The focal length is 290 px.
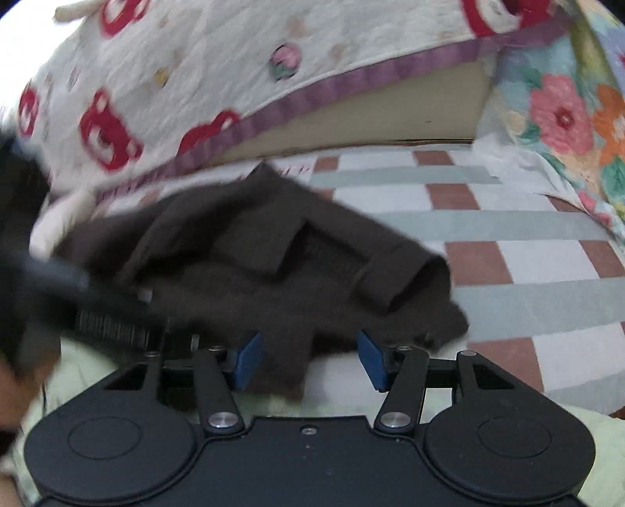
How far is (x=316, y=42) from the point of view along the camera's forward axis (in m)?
0.404

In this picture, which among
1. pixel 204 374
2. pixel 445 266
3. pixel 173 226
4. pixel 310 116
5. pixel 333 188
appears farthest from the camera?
pixel 310 116

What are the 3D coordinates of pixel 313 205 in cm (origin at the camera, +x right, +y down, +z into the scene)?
(0.6, -7.4, 33.5)

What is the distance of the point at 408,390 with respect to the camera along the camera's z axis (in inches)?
2.73

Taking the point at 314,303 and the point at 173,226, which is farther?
the point at 173,226

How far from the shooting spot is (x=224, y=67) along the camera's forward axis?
1.507 feet

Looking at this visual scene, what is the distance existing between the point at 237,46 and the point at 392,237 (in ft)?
1.566

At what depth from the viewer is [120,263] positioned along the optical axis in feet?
1.171

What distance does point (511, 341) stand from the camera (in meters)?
0.203

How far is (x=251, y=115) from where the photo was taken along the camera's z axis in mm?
528

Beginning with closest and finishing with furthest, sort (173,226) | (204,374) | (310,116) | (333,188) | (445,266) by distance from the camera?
(204,374)
(445,266)
(173,226)
(333,188)
(310,116)

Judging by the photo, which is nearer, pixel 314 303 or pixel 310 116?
pixel 314 303

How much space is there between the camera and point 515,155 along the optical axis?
15.56 inches

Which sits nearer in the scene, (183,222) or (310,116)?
(183,222)

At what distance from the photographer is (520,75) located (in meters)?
0.325

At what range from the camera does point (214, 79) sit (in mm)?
479

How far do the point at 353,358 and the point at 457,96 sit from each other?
50.6 centimetres

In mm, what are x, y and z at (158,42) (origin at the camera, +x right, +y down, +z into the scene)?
(-319, -487, 419)

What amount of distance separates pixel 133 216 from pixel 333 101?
398mm

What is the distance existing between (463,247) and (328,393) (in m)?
0.215

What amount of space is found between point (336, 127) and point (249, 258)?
14.18 inches

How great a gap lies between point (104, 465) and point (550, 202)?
1.650ft

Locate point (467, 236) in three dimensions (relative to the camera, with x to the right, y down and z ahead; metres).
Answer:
(0.187, -0.039, 0.304)
